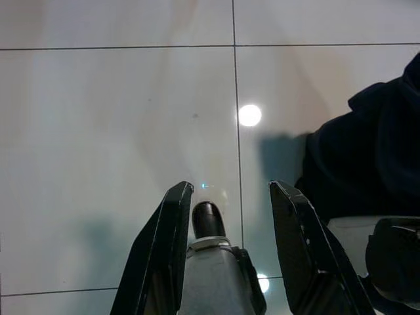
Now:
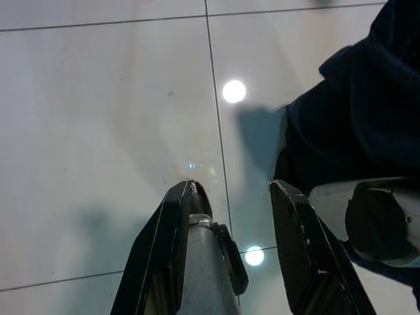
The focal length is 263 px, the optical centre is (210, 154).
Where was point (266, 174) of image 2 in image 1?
hidden
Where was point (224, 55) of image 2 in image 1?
[249, 83]
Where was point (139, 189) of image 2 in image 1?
[156, 207]
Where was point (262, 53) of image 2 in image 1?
[286, 83]
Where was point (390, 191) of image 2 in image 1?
[415, 231]
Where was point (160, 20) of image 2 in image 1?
[191, 47]
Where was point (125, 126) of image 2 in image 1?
[149, 144]
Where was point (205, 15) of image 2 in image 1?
[233, 45]
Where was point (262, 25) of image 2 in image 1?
[287, 57]
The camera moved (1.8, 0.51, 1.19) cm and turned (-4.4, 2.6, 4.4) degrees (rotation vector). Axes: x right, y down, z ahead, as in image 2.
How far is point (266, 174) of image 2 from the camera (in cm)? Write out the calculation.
Same point in image 1: hidden, so can't triangulate
Estimated depth ≈ 65.3 cm
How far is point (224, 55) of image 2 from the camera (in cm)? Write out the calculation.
Same point in image 1: (249, 83)
Lens distortion: small
Without the rotation = (249, 83) rotated by (4.4, -2.6, -4.4) degrees = (231, 59)
Disparity in x = 231 − 224 = 7 px, too small to triangulate
Estimated depth ≈ 61.5 cm
